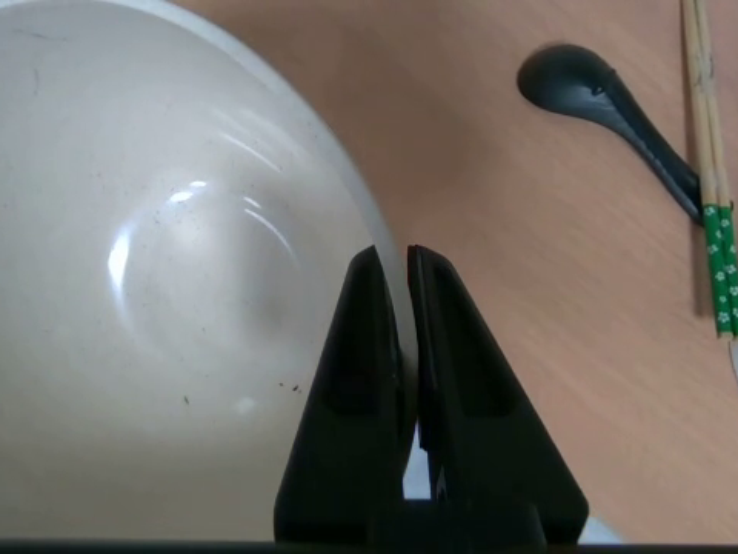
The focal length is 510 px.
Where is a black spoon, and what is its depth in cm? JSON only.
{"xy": [571, 83], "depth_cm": 26.5}
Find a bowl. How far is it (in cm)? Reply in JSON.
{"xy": [126, 217], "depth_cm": 16.2}
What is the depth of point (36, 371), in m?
0.155
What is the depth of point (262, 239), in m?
0.160
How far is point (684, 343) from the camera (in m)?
0.267
